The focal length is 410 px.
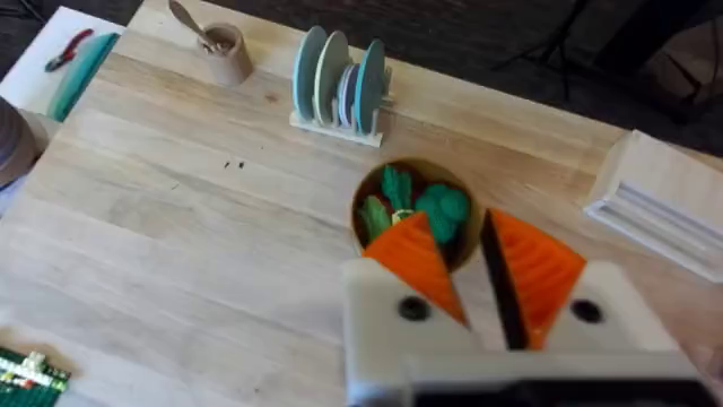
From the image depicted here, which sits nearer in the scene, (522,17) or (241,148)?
(241,148)

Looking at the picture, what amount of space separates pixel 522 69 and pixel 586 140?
1.211 m

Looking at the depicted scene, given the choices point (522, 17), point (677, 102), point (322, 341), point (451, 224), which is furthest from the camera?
point (522, 17)

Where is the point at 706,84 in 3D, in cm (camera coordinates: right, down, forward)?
(132.9, -47.1, 156.9)

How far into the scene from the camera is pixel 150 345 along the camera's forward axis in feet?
1.533

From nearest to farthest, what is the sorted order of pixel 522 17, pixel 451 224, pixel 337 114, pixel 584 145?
pixel 451 224 → pixel 337 114 → pixel 584 145 → pixel 522 17

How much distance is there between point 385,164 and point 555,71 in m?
1.493

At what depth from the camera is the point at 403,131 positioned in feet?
1.869

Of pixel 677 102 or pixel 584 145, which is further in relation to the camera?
pixel 677 102

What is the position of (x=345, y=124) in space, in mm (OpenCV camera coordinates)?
(-17, -108, 538)

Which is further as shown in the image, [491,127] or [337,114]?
[491,127]

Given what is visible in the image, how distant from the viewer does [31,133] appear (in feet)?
1.918

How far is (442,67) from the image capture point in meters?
1.635

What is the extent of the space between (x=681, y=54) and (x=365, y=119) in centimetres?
173.8

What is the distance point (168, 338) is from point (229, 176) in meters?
0.207

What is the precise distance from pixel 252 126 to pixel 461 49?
1.347 meters

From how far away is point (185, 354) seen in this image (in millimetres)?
466

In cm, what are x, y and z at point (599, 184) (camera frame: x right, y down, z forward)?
(31.2, -2.9, 53.3)

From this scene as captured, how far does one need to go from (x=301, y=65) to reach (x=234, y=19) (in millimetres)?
239

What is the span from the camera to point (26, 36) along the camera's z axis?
1606 mm

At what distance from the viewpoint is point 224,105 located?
1.877ft

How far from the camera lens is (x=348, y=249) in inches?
20.16

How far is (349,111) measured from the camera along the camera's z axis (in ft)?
1.679
